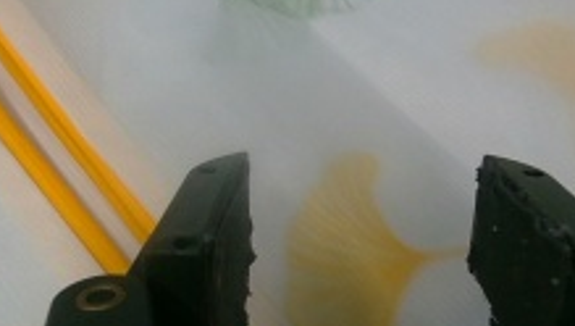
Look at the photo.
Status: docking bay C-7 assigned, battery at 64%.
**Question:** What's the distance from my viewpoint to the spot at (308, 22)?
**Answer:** 17cm

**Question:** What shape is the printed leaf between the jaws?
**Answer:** Fan-shaped

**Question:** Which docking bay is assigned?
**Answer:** The assigned docking bay is C-7.

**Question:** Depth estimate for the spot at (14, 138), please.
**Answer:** 15cm

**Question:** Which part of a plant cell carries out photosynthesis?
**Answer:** The chloroplast

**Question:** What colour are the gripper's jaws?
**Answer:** Black

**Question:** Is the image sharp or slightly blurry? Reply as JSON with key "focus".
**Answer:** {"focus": "slightly blurry"}

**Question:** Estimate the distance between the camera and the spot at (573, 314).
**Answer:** 7cm

